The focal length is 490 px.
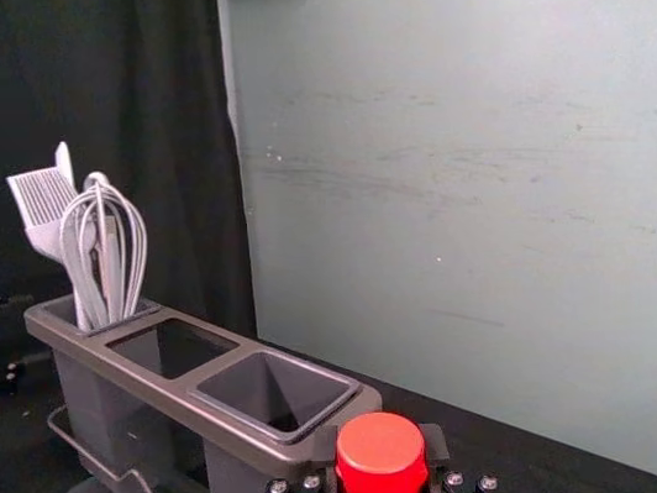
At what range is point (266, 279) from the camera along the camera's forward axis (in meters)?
1.004

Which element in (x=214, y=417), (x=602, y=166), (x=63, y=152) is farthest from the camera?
(x=602, y=166)

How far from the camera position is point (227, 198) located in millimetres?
934

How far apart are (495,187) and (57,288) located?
71.1cm

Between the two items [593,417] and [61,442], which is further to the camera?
[593,417]

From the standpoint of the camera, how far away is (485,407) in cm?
79.5

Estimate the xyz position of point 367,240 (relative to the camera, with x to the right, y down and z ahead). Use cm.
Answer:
(6.8, -1.0, 84.1)

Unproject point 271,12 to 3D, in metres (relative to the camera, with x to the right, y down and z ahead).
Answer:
(-0.096, -0.391, 0.830)

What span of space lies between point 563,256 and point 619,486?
359 millimetres

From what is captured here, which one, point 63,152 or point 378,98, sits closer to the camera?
point 63,152

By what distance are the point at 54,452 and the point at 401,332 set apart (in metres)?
0.568

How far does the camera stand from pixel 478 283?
744 mm

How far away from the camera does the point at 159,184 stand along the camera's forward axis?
0.912 meters

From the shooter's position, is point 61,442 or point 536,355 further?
point 536,355

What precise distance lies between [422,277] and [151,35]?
611mm

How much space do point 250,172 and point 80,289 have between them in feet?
2.235

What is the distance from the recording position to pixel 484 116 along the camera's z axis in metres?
0.675

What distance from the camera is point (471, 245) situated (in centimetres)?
73.6

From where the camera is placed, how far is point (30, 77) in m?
0.755

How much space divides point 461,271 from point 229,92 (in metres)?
0.533

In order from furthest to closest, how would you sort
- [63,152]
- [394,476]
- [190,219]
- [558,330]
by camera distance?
[190,219] → [558,330] → [63,152] → [394,476]

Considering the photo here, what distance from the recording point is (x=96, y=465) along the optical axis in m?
0.298

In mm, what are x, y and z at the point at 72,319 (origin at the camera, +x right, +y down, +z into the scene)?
(-164, 47, 313)
